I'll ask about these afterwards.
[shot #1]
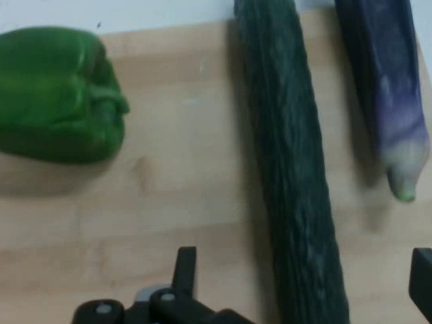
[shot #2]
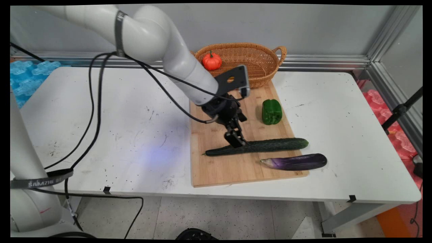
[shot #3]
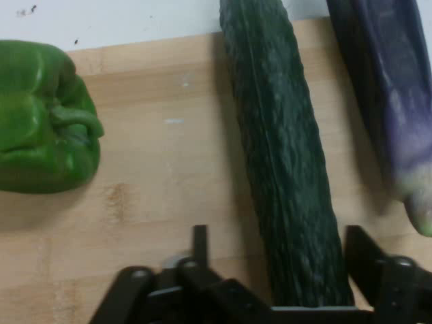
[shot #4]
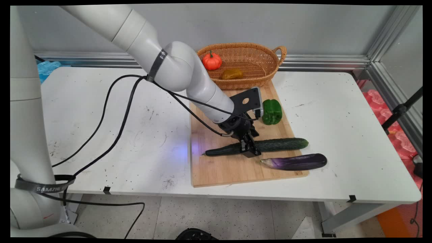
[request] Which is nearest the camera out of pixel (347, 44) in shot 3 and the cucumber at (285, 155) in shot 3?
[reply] the cucumber at (285, 155) in shot 3
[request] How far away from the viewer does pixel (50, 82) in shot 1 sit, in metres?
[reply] 0.254 m
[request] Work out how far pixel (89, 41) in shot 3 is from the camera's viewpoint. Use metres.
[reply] 0.268 m
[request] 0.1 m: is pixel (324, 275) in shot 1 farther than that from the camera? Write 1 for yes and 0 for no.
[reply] 1
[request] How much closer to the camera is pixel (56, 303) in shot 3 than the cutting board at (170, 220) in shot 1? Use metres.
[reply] 0.077 m
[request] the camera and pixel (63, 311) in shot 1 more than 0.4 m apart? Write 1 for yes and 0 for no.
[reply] 0
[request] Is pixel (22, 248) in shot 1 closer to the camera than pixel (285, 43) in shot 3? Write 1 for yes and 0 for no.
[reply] 0
